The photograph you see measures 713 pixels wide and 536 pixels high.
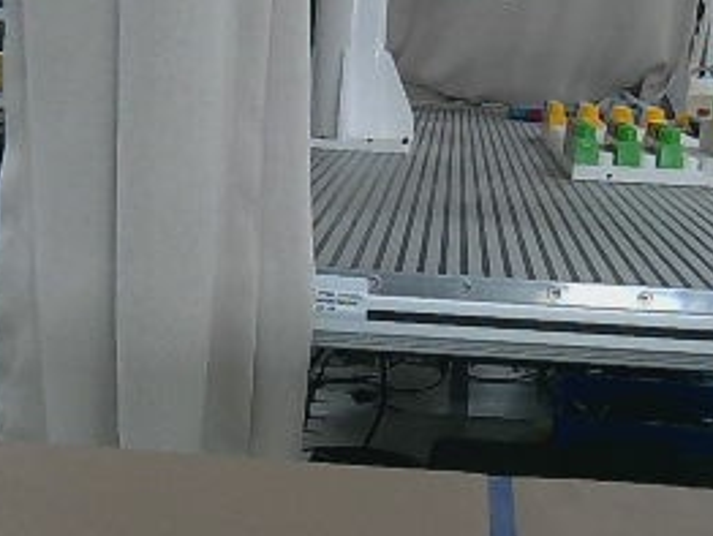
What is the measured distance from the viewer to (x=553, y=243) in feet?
4.297

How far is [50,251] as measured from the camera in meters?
1.036

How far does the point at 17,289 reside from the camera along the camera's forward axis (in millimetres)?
1084

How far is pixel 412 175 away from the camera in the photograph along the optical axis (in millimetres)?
1852

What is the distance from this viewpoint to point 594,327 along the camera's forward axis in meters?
1.102

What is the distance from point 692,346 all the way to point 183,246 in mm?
445

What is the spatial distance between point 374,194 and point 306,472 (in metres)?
1.108

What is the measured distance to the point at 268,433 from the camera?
111.6cm

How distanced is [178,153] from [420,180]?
80.6cm

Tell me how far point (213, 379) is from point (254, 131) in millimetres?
211

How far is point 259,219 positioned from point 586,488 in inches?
23.86

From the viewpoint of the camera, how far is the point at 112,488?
0.502m

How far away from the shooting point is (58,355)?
1047mm

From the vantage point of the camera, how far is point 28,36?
1.019 m

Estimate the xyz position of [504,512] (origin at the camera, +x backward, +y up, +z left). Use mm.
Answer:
(-495, -97, -59)

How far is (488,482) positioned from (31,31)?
641mm

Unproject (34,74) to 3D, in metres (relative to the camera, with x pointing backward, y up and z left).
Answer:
(-1.020, 0.151, 0.253)

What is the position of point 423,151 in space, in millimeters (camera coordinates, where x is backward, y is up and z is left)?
(-2173, 198, -114)
